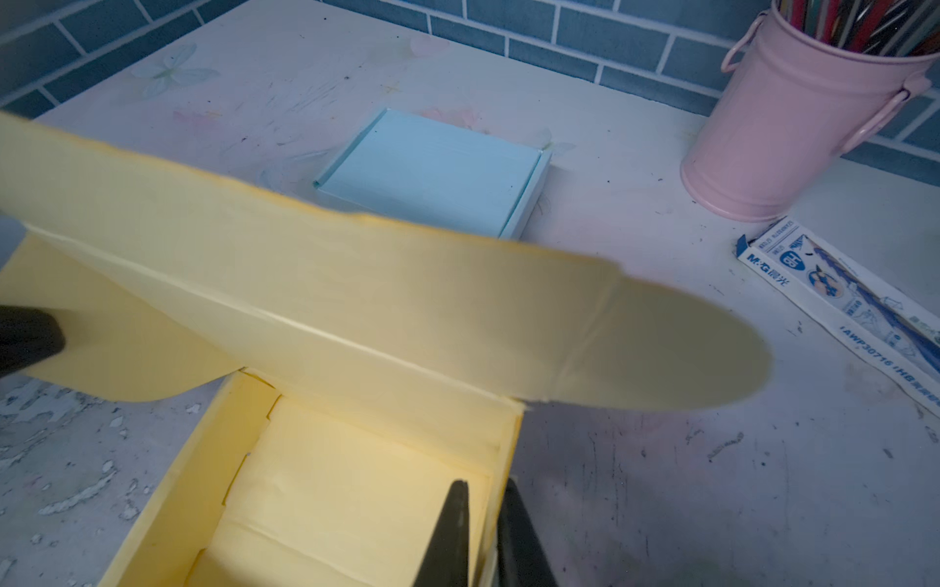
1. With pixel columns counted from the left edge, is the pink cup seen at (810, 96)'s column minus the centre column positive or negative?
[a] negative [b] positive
b
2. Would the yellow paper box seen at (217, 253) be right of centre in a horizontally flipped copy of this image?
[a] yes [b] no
a
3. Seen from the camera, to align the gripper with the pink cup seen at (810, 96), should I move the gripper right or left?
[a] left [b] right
b
